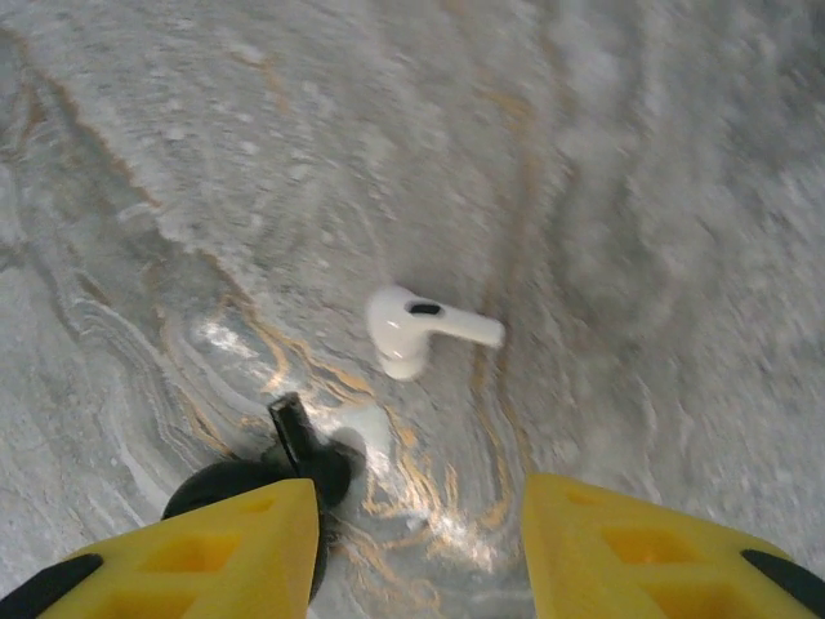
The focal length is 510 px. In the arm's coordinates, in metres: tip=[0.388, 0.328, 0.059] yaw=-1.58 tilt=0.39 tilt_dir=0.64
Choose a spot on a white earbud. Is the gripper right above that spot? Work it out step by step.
White earbud: at (402, 319)
Spot straight below the gripper: (455, 423)
Error right in the image ≈ -0.009 m
Error up in the image ≈ 0.031 m
Image right, in the arm's axes = (cos(yaw), sin(yaw)) = (cos(-1.58), sin(-1.58)) = (-0.009, -1.000)
Image up, in the arm's axes = (-sin(yaw), cos(yaw)) = (1.000, -0.009)
Move = error right × image right + error up × image up = -0.009 × (-0.009, -1.000) + 0.031 × (1.000, -0.009) = (0.031, 0.009) m
Goal = tip + move = (0.388, 0.328) + (0.031, 0.009) = (0.419, 0.337) m
Length of the move = √(0.031² + 0.009²) = 0.032 m
Lined up (within 0.02 m)? 0.032 ≥ 0.02, so no
